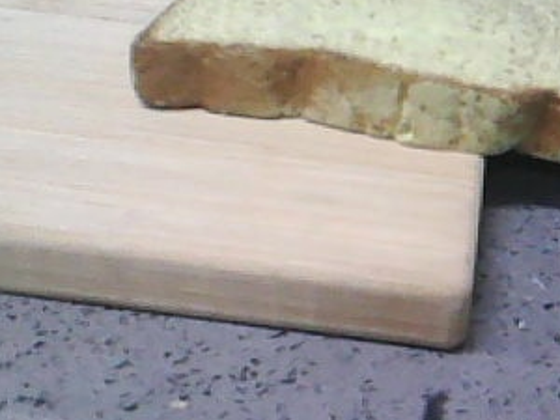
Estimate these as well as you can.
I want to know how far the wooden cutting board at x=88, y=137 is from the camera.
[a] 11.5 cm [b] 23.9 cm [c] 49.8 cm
[b]
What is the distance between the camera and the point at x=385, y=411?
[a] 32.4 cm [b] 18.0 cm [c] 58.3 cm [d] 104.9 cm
[b]
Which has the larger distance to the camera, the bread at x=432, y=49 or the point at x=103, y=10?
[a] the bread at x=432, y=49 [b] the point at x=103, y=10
[b]
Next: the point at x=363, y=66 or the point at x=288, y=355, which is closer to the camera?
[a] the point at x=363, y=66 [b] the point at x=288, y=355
[b]
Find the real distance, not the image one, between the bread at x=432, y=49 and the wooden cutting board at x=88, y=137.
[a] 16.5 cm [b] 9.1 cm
[b]
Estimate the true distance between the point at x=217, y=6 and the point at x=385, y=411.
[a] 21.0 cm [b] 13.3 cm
[b]
